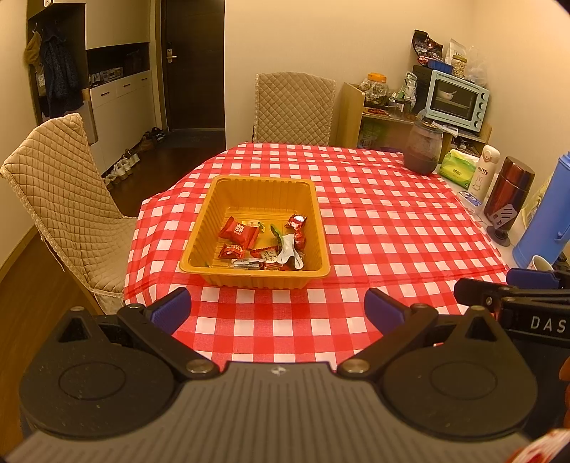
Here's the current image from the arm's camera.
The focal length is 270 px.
From this photo, how wide is the yellow tray?

~214 millimetres

Work out which of the yellow tray and the red snack packet @ (236, 232) is closer to the camera.

the red snack packet

What is the true 3D distance from the yellow tray @ (266, 199) to the jar @ (422, 150)?

~553 millimetres

